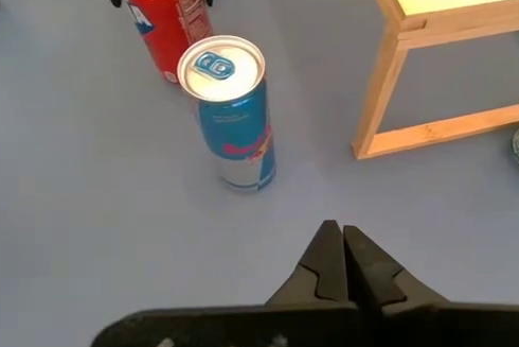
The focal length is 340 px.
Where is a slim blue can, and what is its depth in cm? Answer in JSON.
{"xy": [222, 64], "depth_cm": 20.8}
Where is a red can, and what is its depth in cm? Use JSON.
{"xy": [168, 11], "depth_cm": 28.0}
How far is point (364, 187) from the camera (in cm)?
32.2
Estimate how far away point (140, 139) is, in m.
0.333
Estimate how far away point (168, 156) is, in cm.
32.6
